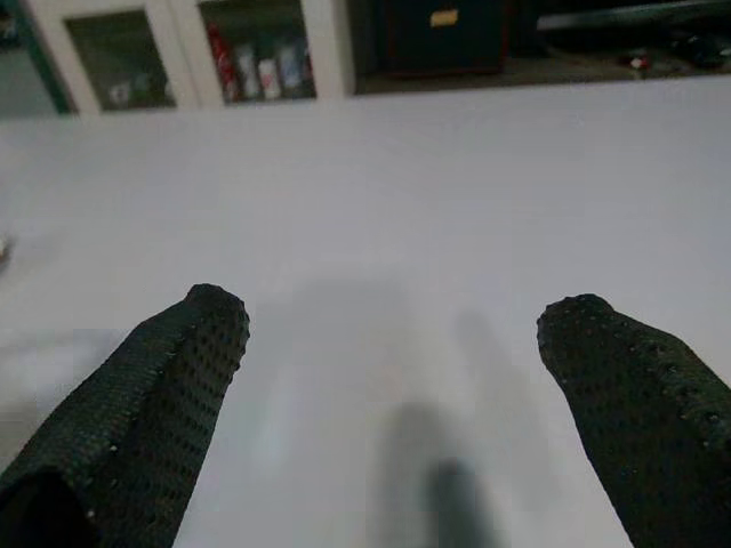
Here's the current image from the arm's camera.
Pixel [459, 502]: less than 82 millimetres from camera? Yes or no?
no
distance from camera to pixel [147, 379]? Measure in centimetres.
6.6
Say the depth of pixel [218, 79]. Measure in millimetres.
1002
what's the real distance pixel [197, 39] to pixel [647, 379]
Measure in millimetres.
1093
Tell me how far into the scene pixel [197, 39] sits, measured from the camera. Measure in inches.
37.7
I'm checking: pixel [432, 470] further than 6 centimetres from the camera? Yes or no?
yes
